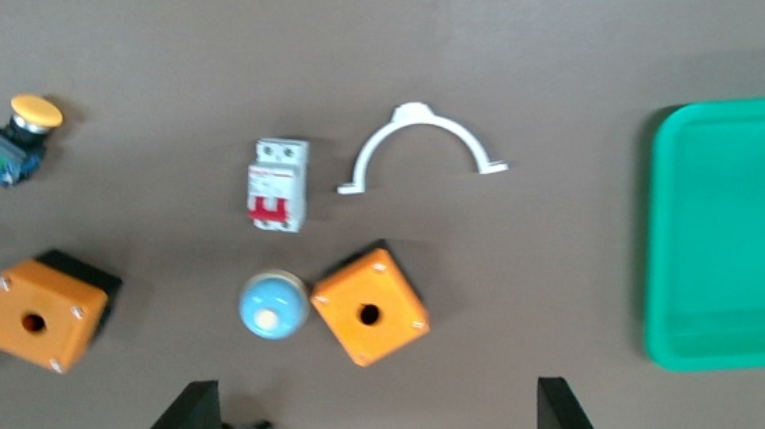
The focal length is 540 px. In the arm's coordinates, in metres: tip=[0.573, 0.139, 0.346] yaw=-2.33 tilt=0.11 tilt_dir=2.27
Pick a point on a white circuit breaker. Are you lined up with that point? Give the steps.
White circuit breaker: pixel (276, 177)
Where the gripper would land: (403, 172)
Gap right in the image ≈ -0.102 m
Gap up in the image ≈ 0.009 m
Image right, in the arm's axes = (cos(yaw), sin(yaw)) = (cos(-2.33), sin(-2.33)) = (-0.688, -0.725)
Image up, in the arm's axes = (-sin(yaw), cos(yaw)) = (0.725, -0.688)
Move = gap right × image right + gap up × image up = -0.102 × (-0.688, -0.725) + 0.009 × (0.725, -0.688) = (0.077, 0.068) m
Target = tip + move = (0.573, 0.139) + (0.077, 0.068) = (0.650, 0.207) m
Length of the move = √(0.077² + 0.068²) = 0.103 m
Lined up (within 0.02 m)? 0.103 ≥ 0.02, so no
